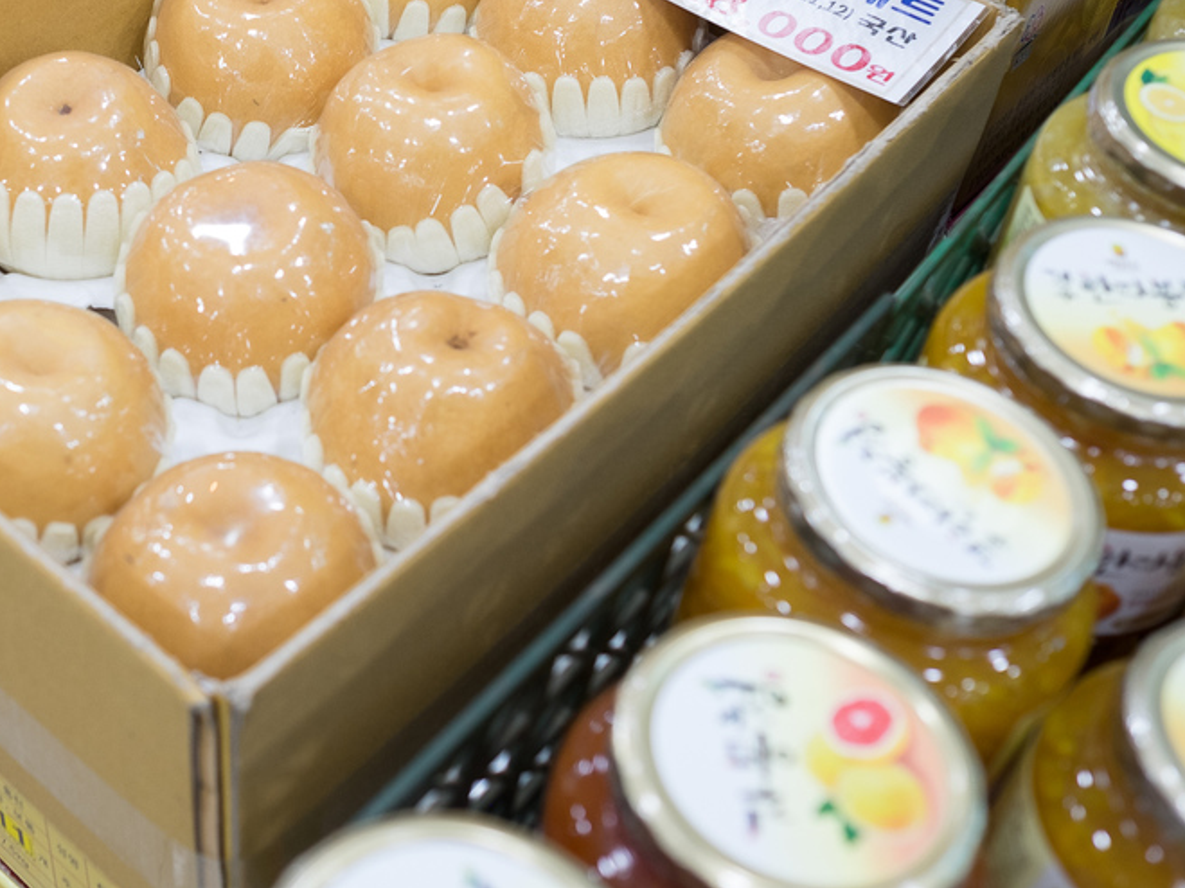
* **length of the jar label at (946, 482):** 7.3cm
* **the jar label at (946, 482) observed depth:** 56.7cm
